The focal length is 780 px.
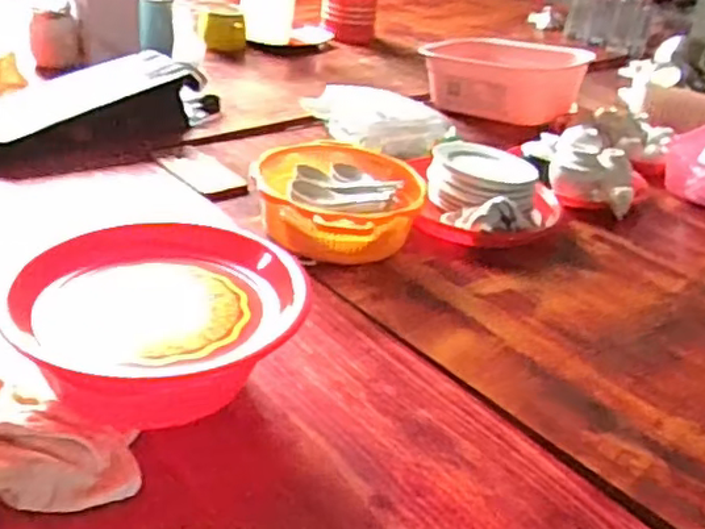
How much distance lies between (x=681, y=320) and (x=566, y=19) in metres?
1.404

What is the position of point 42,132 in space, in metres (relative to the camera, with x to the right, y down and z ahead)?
(-0.436, -0.186, 1.083)

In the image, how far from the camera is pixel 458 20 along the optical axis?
2002 millimetres

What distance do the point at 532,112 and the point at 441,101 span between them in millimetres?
166

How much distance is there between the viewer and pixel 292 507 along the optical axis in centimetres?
60.4

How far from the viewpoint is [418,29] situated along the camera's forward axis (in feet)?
6.271

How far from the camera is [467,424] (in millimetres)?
724

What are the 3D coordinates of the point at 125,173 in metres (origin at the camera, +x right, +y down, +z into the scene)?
(-0.315, -0.127, 1.072)

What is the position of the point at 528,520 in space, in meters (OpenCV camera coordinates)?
(0.143, 0.209, 0.636)

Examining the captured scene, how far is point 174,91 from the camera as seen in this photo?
1.216 m

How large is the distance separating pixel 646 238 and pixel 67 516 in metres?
0.913

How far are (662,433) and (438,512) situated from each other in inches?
9.73

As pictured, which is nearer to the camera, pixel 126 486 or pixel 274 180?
pixel 126 486

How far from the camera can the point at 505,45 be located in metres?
1.487

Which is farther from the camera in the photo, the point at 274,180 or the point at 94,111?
the point at 94,111

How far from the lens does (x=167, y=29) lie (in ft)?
5.018

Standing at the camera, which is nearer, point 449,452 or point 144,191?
point 449,452

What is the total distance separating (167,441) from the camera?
25.22 inches

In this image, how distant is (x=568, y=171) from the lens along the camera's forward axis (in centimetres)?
115.9

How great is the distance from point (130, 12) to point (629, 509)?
119.5 cm

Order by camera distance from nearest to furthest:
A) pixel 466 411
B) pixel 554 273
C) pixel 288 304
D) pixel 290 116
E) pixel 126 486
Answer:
pixel 126 486 → pixel 288 304 → pixel 466 411 → pixel 554 273 → pixel 290 116

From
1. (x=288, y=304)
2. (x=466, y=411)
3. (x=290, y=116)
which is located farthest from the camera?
(x=290, y=116)

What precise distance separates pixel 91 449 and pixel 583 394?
1.517 ft
